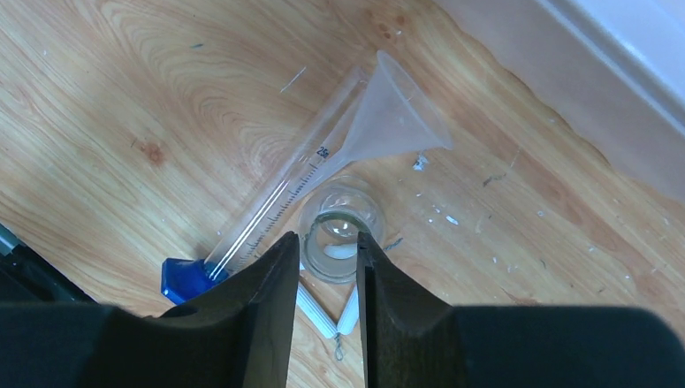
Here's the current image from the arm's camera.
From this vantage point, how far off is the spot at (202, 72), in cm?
23.7cm
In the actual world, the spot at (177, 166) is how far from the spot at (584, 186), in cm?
25.8cm
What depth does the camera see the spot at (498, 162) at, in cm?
23.2cm
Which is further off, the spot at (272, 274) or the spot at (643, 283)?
the spot at (643, 283)
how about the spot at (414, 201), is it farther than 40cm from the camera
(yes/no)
no
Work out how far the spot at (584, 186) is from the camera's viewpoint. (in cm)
23.0cm
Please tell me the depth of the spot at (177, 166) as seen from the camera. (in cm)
24.9cm
